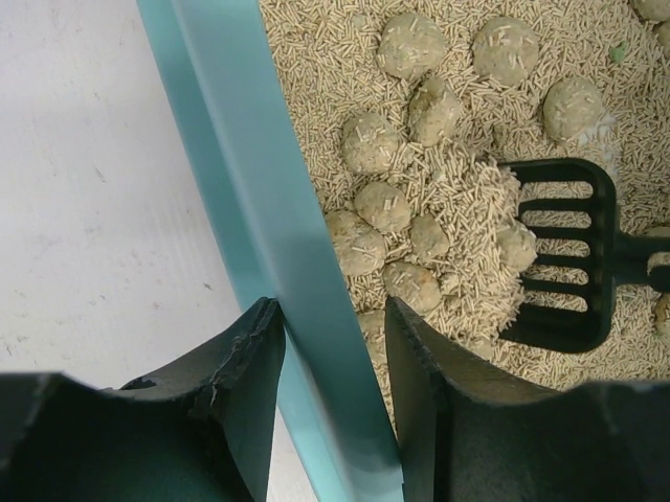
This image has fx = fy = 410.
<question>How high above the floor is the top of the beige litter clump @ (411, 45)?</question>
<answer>3.1 centimeters.</answer>
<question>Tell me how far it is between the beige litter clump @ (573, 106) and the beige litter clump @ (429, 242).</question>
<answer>11.3 centimeters.</answer>
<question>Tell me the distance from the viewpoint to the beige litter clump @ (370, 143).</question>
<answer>22.0 centimeters.</answer>
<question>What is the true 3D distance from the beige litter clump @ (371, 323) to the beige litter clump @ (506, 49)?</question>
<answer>16.6 centimeters.</answer>
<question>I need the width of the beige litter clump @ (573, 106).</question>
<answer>3.5 centimeters.</answer>
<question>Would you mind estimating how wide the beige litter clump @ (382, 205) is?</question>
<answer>3.2 centimeters.</answer>
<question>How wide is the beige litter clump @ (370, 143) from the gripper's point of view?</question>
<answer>3.0 centimeters.</answer>
